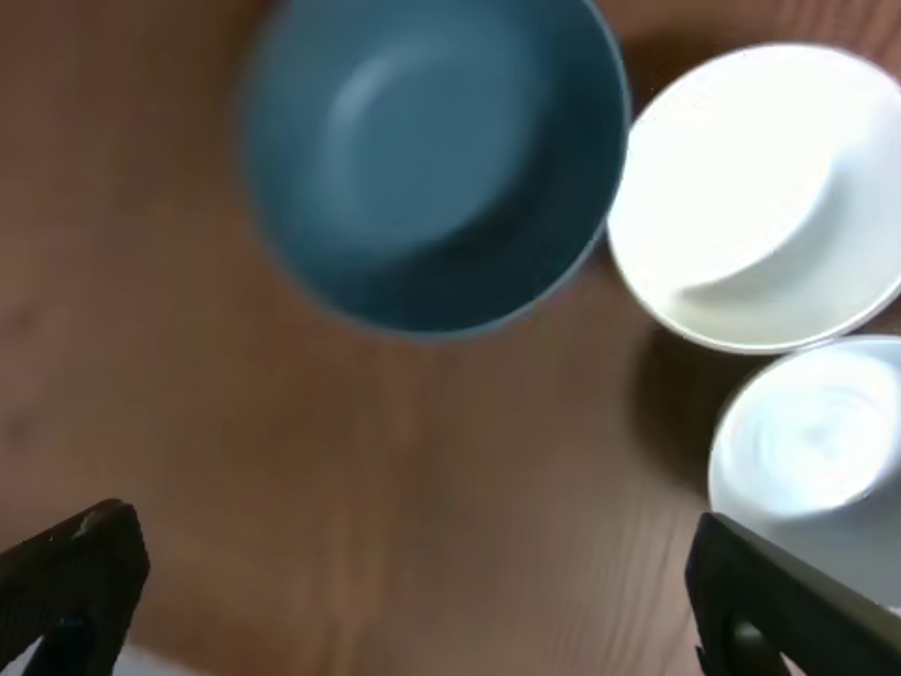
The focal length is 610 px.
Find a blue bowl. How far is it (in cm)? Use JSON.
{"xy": [440, 106], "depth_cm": 30.3}
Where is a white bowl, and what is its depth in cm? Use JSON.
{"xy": [778, 205], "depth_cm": 27.3}
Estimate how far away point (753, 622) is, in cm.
7.8
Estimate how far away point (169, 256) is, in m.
0.354
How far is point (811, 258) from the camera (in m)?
0.269
